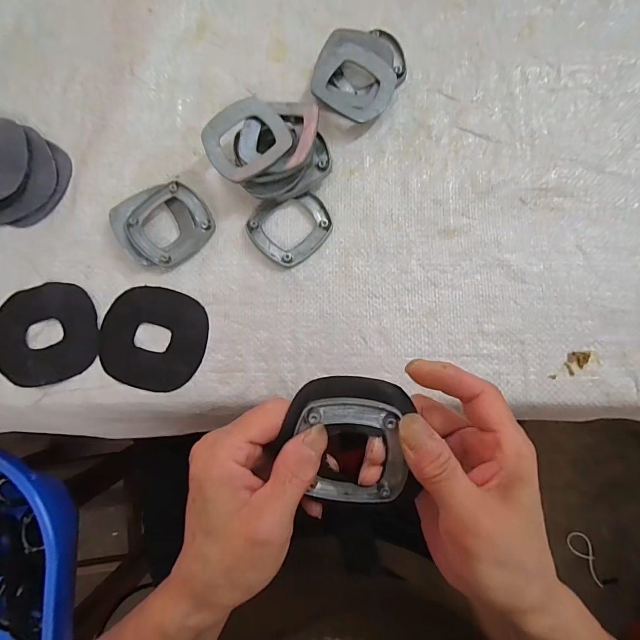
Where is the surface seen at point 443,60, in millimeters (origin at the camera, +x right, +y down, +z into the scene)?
(104, -218, 320)

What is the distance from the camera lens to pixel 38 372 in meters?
0.287

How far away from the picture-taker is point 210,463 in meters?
0.184

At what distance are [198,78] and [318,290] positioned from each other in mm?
214

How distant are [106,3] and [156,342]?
31.4 centimetres

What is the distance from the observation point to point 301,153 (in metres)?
0.281

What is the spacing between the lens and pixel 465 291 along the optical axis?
0.294 metres

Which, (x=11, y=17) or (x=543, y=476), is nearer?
(x=11, y=17)

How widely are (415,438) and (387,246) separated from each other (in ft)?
0.535

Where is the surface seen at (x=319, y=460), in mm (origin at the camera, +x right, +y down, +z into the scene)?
(0, 71, 193)

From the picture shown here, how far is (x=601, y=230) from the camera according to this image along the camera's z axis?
29.6 cm

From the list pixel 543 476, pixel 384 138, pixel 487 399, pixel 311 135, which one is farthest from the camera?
pixel 543 476

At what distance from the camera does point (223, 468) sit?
18.5cm

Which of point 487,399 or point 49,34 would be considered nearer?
point 487,399

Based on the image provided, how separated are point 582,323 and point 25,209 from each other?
447 mm

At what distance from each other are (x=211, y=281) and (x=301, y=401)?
14.6 centimetres

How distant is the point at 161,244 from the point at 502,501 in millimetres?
286

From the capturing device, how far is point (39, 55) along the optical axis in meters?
0.340

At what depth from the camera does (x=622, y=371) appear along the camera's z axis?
28.0cm

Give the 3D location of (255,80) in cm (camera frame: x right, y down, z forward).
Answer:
(-5.6, -20.5, 32.7)

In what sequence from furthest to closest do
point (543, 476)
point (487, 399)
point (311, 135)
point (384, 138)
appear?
point (543, 476) > point (384, 138) > point (311, 135) > point (487, 399)

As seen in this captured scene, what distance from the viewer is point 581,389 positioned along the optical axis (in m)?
0.279

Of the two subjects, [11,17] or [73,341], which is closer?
[73,341]
